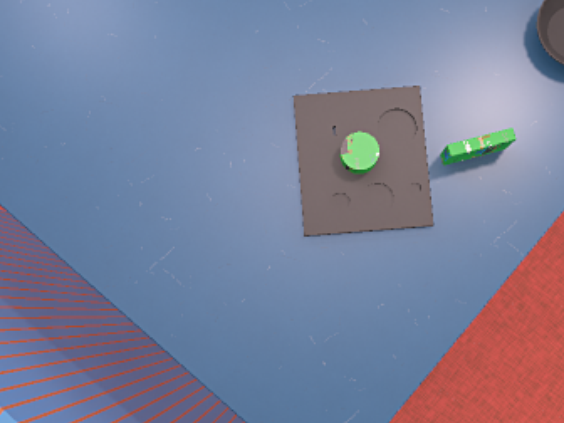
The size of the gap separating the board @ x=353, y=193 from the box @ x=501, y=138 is 19 millimeters.
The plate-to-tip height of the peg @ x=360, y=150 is 28 millimeters.
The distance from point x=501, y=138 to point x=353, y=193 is 203 millimeters.
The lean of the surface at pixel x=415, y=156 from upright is 90°.
